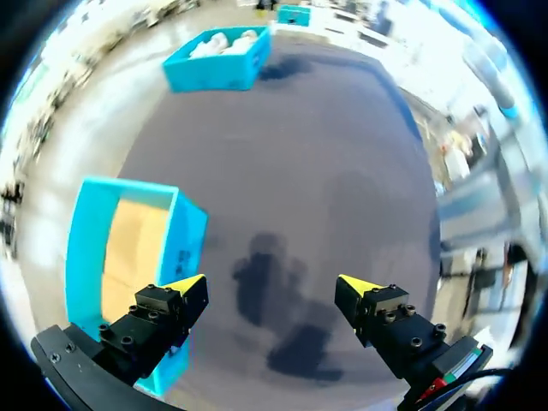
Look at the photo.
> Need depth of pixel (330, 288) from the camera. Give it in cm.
Roughly 33cm
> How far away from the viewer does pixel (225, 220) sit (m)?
Roughly 0.36m
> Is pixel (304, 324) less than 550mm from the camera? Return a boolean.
True
